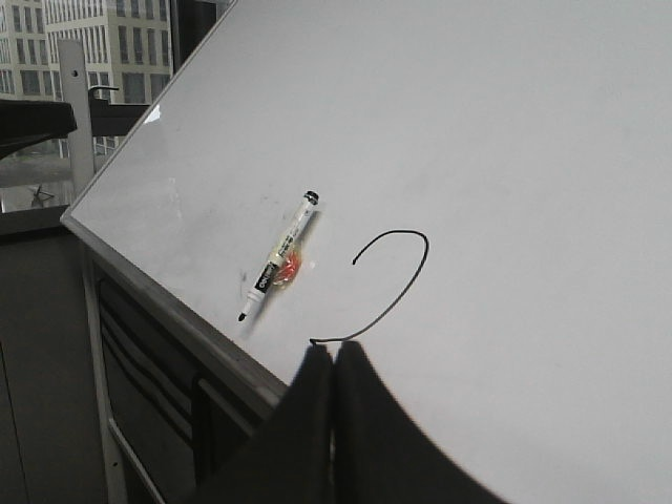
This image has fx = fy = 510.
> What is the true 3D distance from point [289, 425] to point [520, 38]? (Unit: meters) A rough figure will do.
About 0.47 meters, straight-line.
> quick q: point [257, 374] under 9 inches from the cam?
No
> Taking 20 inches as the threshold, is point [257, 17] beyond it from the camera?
Yes
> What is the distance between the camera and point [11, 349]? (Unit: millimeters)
That's 1013 millimeters.
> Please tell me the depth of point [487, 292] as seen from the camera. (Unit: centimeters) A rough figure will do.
Around 35 centimeters.
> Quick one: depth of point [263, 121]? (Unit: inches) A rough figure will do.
I'd say 26 inches.
